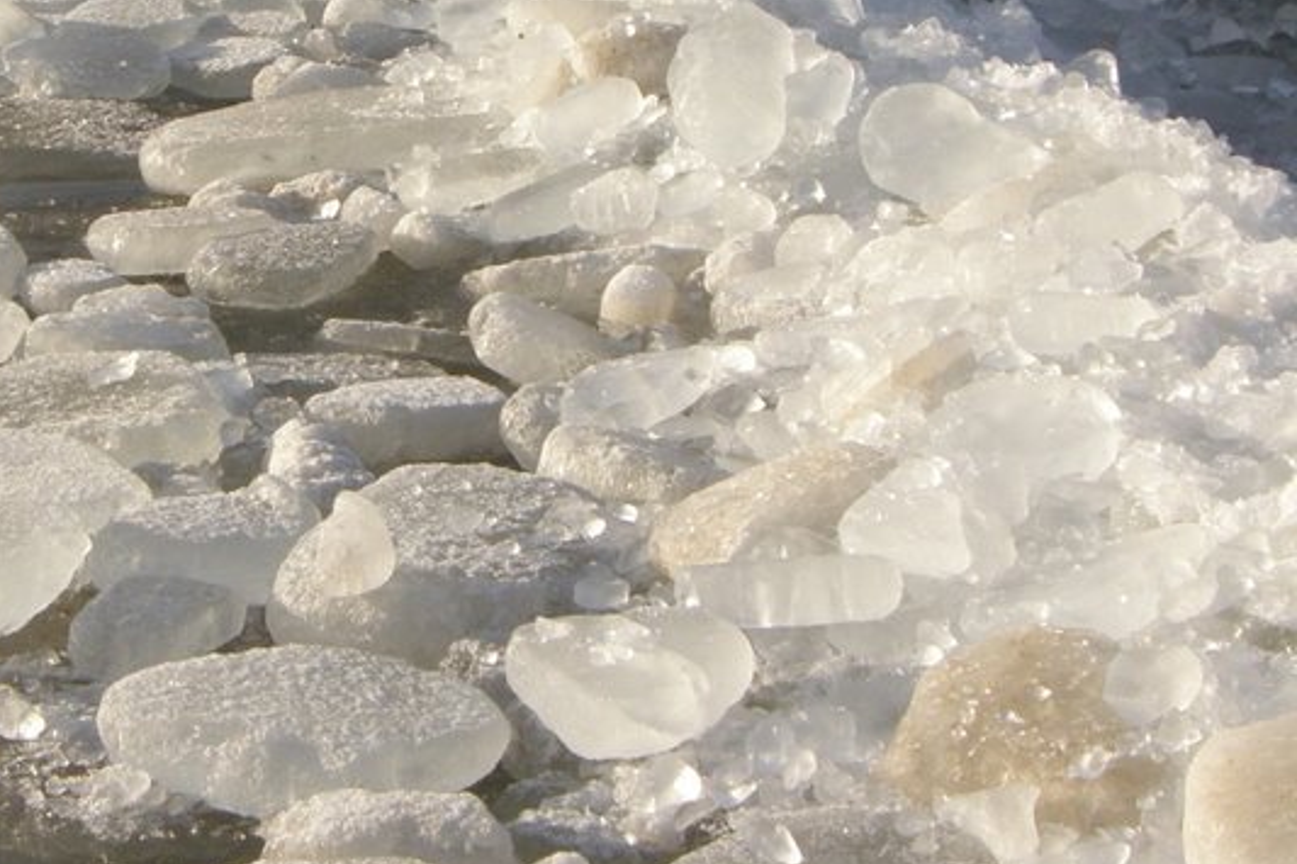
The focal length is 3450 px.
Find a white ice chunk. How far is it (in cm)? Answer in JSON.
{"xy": [298, 726], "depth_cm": 298.6}
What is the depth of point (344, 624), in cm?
318.9
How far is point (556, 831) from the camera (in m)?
2.928
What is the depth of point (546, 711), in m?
3.035
